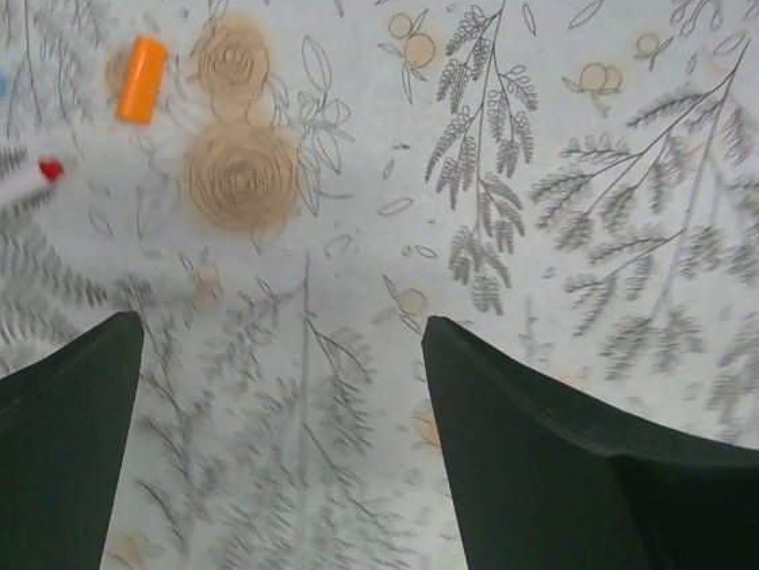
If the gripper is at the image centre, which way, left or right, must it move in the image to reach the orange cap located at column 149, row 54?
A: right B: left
B
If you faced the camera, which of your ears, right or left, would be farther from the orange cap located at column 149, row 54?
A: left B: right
A
